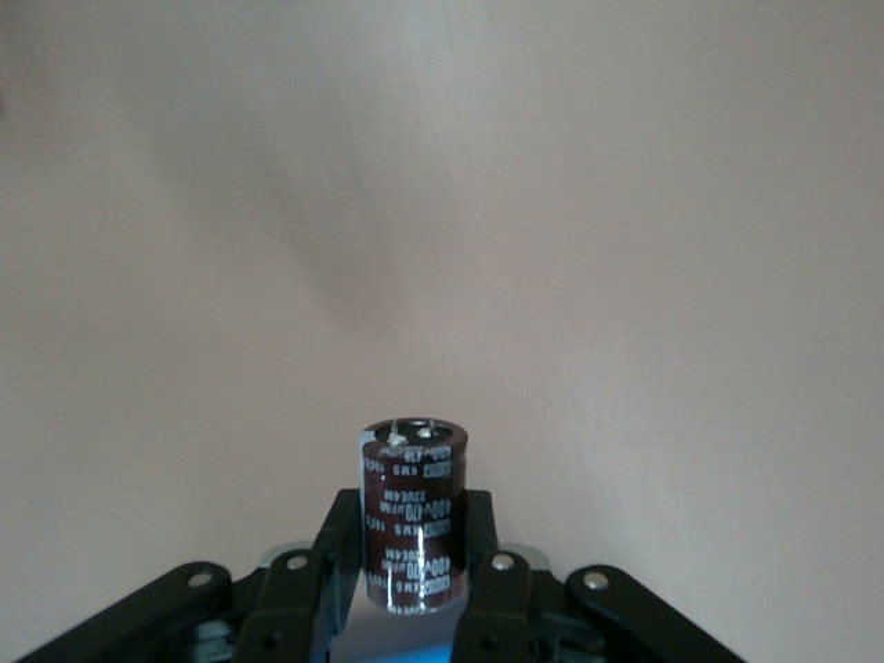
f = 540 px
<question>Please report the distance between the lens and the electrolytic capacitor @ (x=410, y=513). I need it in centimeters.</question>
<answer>13.2 cm.</answer>
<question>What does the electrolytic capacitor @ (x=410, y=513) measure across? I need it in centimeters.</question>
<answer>2.6 cm.</answer>
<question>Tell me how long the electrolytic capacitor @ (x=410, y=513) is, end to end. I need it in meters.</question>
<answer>0.051 m.</answer>
